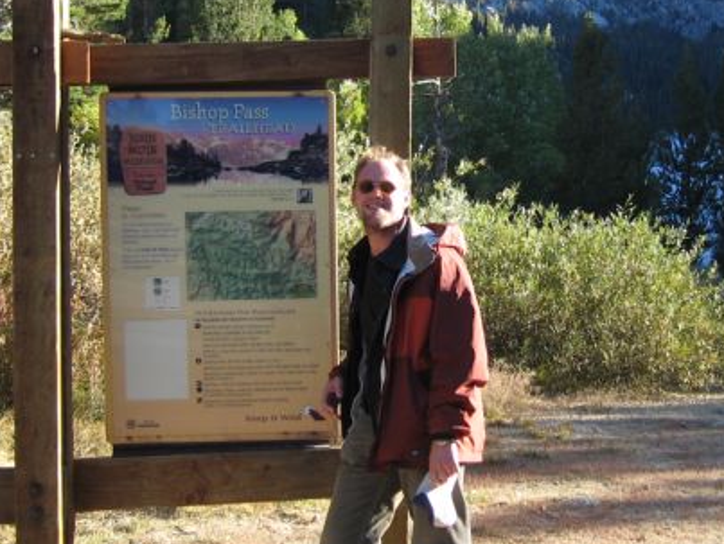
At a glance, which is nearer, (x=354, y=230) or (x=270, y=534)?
(x=270, y=534)

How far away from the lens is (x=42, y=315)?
181 inches

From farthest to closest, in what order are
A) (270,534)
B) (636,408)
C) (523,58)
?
(523,58)
(636,408)
(270,534)

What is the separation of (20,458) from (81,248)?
19.7 feet

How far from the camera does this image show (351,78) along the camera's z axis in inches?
196

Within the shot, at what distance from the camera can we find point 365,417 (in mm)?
4262

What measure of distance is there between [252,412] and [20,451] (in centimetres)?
84

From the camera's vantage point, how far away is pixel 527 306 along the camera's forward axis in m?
12.7

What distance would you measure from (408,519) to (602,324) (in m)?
7.90

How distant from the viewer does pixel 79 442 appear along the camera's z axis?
859cm

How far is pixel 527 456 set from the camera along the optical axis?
870 cm

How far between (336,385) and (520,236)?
30.6 feet

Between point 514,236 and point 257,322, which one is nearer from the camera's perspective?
point 257,322

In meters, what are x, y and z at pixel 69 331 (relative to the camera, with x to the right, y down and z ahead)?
(-1.12, 0.23, 4.83)

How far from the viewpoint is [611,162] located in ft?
131

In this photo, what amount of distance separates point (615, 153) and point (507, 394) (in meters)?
30.4

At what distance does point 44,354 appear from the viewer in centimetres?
461

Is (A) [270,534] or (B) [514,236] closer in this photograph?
(A) [270,534]

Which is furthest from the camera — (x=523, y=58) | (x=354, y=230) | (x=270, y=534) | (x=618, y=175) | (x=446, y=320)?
(x=523, y=58)

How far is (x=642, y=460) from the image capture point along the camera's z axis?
850 cm

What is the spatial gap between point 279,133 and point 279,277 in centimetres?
55

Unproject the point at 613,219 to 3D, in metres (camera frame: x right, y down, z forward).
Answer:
(3.03, -0.63, 14.42)

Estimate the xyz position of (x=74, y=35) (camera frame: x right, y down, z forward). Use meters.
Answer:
(-1.08, -0.90, 4.70)
